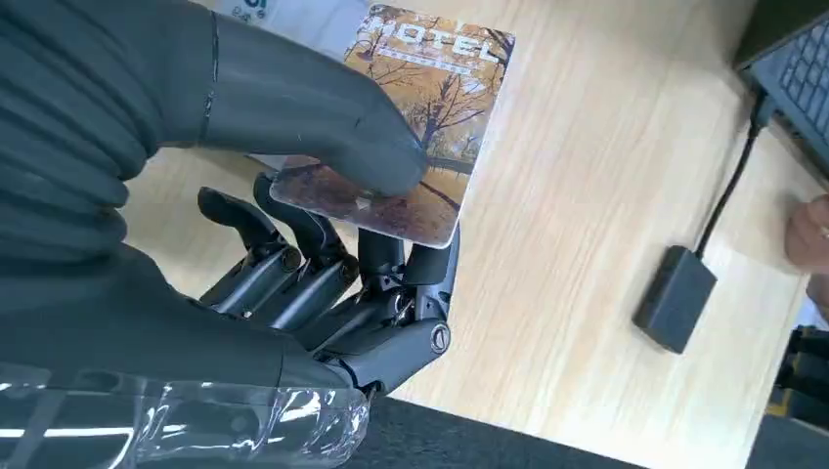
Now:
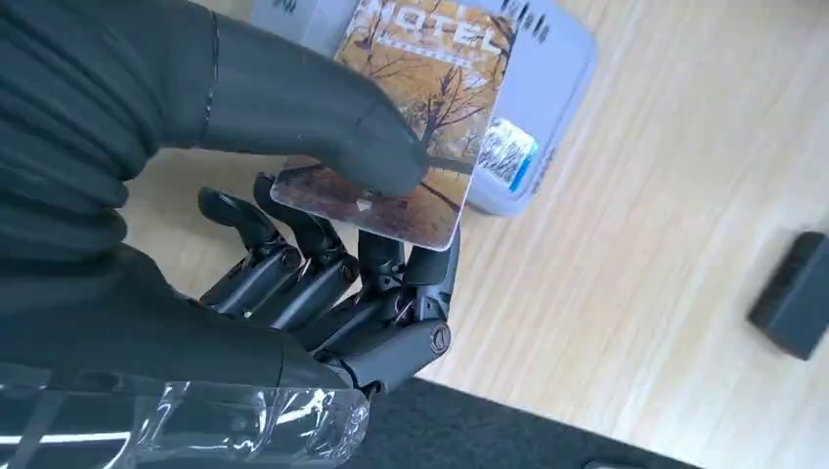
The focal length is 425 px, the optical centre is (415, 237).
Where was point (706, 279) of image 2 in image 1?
[596, 287]
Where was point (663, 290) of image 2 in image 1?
[560, 298]
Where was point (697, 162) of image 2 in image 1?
[581, 187]
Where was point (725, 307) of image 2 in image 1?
[614, 311]
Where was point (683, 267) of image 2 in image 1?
[576, 277]
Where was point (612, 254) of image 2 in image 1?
[514, 267]
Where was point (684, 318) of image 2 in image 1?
[580, 322]
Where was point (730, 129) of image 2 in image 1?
[605, 160]
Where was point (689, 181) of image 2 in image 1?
[575, 203]
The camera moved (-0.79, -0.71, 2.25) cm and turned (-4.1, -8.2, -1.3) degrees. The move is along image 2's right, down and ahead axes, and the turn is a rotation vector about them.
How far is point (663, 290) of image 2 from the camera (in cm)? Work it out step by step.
Same point in image 1: (560, 298)
Lens distortion: small
With the camera's turn undone = (560, 298) rotated by (4.1, 8.2, 1.3) degrees = (629, 274)
Parallax in x = 629 - 663 = -34 px
Pixels from centre = 629 - 415 = 214 px
Depth = (focal length * move right - pixels from centre * move ahead) / parallax = (425 * (-0.79) - 214 * 2.25) / (-34) = (-335.75 - 481.5) / (-34) = -817.25 / (-34) = 24.0 cm
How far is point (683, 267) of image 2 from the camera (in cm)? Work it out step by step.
Same point in image 1: (576, 277)
Lens distortion: small
With the camera's turn undone = (576, 277) rotated by (4.1, 8.2, 1.3) degrees = (648, 253)
Parallax in x = 648 - 683 = -35 px
Pixels from centre = 648 - 415 = 233 px
Depth = (focal length * move right - pixels from centre * move ahead) / parallax = (425 * (-0.79) - 233 * 2.25) / (-35) = (-335.75 - 524.25) / (-35) = -860 / (-35) = 24.6 cm
